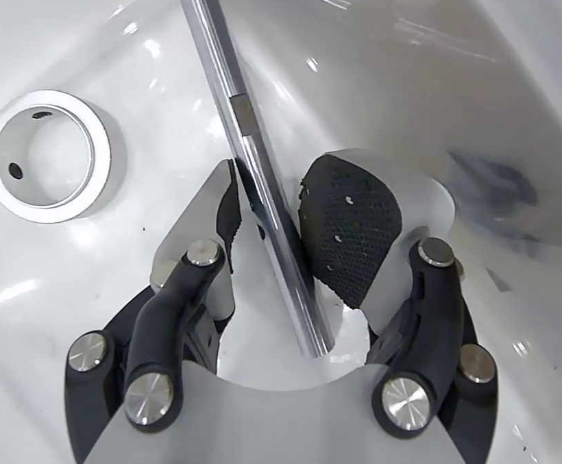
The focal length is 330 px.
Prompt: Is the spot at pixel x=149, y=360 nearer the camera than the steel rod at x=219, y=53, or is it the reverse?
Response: the spot at pixel x=149, y=360

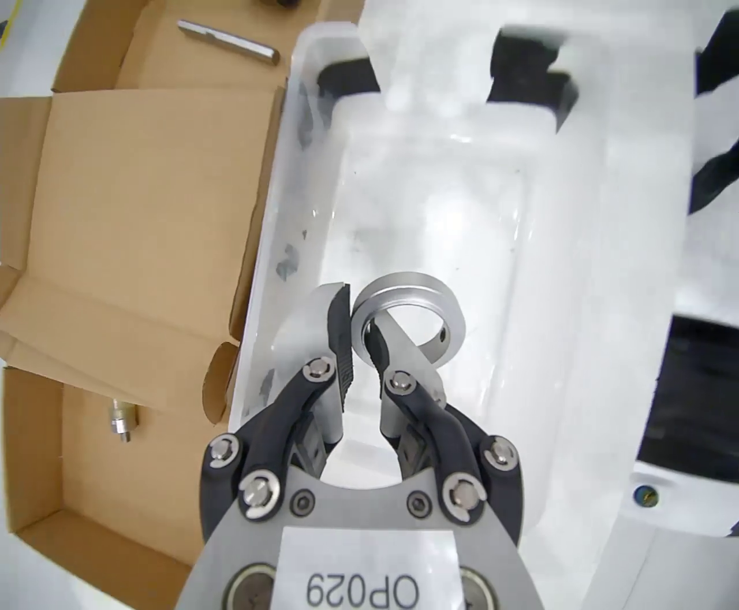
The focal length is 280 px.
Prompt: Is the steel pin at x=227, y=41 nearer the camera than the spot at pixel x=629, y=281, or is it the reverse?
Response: the spot at pixel x=629, y=281

